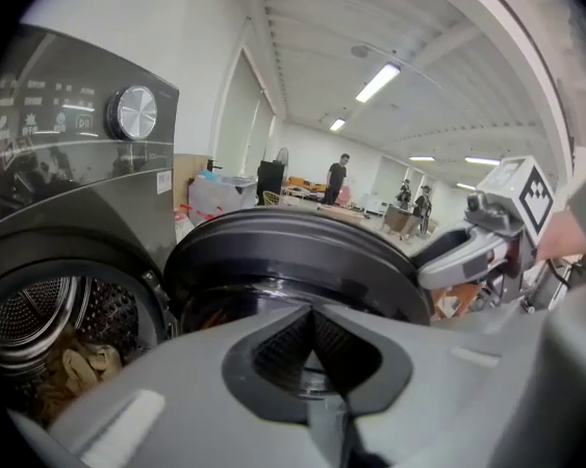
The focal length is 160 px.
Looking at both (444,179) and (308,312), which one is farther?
(444,179)

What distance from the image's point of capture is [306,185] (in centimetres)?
531.0

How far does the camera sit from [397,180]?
5078mm

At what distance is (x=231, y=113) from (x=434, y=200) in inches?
272.24

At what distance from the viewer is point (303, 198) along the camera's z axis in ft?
16.145

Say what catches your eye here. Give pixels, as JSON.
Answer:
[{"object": "steel drum", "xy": [32, 319]}]

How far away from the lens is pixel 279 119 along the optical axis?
14.604ft

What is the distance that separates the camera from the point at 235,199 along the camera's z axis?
1.242m

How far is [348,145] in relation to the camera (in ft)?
16.157

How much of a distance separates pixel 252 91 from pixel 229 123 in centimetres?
98.2

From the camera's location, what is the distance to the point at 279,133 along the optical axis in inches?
190.95

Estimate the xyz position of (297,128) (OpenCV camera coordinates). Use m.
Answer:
(0.095, -3.658, 4.802)

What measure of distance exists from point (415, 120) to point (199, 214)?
4270 mm

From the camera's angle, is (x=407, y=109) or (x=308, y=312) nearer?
(x=308, y=312)

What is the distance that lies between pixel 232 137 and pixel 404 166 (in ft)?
19.594

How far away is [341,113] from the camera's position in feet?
11.100

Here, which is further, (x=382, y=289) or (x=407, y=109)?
(x=407, y=109)

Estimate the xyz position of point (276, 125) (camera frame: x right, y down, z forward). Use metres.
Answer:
(-0.575, -3.438, 4.366)
